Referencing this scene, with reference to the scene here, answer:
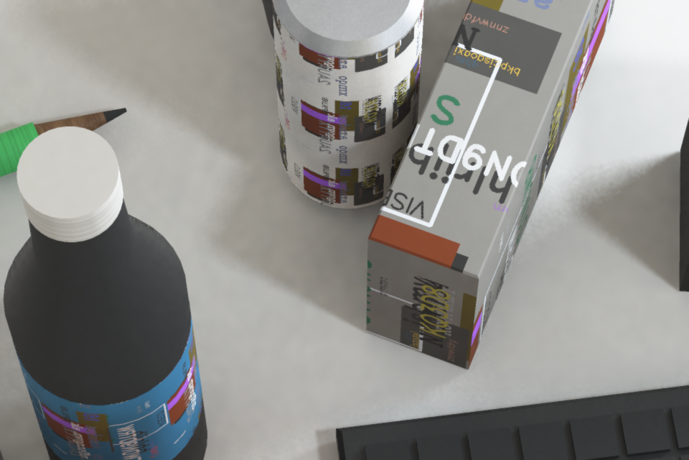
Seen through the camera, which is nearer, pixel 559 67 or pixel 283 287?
pixel 559 67

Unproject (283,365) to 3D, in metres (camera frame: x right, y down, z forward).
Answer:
(-0.023, 0.051, 0.997)

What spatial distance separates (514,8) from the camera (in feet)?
3.15

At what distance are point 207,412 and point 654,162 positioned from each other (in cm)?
20.2

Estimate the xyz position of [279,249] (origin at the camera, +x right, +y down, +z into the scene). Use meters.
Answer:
(-0.025, 0.008, 1.017)

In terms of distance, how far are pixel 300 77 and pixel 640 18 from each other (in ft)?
0.61

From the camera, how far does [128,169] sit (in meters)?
1.03

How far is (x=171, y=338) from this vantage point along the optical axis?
2.797ft

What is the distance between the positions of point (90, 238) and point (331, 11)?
6.36 inches

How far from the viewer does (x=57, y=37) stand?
3.460ft

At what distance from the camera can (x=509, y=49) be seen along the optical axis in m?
0.95

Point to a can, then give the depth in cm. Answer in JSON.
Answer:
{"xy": [347, 94], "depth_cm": 93.0}

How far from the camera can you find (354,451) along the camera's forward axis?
96.8 cm

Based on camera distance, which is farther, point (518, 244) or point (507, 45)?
point (518, 244)

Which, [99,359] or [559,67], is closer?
[99,359]

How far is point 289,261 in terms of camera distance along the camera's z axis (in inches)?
39.95

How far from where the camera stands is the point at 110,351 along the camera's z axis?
83.8cm

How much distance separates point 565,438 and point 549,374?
3.4 centimetres
